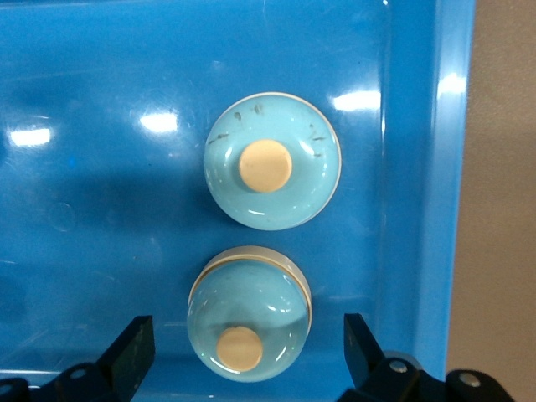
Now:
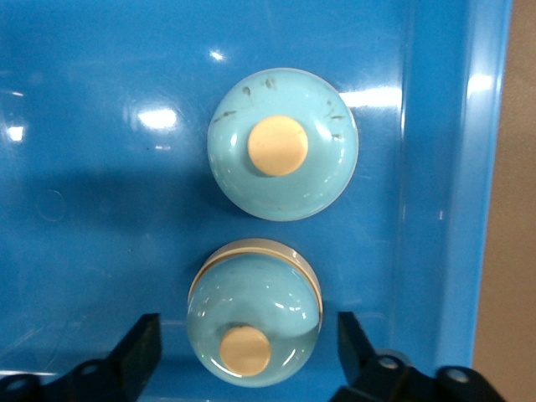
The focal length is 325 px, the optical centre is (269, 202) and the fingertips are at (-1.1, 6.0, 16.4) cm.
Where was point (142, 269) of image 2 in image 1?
[146, 273]
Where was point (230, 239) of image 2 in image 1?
[228, 245]
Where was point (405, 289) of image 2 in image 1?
[388, 288]
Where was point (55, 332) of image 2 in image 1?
[62, 334]
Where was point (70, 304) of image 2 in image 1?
[77, 307]
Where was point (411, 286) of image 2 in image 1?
[393, 286]
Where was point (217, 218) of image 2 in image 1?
[215, 226]
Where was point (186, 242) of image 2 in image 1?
[187, 248]
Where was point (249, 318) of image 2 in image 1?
[243, 320]
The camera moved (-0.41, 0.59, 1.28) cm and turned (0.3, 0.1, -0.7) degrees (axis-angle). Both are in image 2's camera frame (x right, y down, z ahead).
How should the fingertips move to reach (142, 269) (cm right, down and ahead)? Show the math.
Match in image 1: (146, 273)
Lens distortion: small
Corrected for the turn = (146, 273) rotated by (-0.3, -0.1, 0.7) degrees = (144, 273)
Parallax in y = 273 - 269 = 4 px, too small to triangulate
Depth: about 16.5 cm
Right of the camera = (x - centre x) * depth / focal length = (142 - 269) * 16.5 / 325 = -6.4 cm
Down from the camera = (y - centre y) * depth / focal length = (269 - 202) * 16.5 / 325 = 3.4 cm
Offset = (right, down, depth) - fingertips = (-6.4, 3.4, 16.5) - (-1.1, 6.0, 16.4) = (-5.3, -2.6, 0.1) cm
If I closed now, would that point be between the fingertips? no
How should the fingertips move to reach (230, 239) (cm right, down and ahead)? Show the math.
Match in image 1: (228, 245)
Lens distortion: small
Corrected for the turn = (228, 245) rotated by (-0.3, -0.1, 0.7) degrees = (227, 246)
Parallax in y = 246 - 239 = 7 px, too small to triangulate
Depth: about 15.9 cm
Right of the camera = (x - centre x) * depth / focal length = (230 - 269) * 15.9 / 325 = -1.9 cm
Down from the camera = (y - centre y) * depth / focal length = (239 - 202) * 15.9 / 325 = 1.8 cm
Offset = (right, down, depth) - fingertips = (-1.9, 1.8, 15.9) - (-1.1, 6.0, 16.4) = (-0.8, -4.2, -0.5) cm
If I closed now, would that point be between the fingertips? no
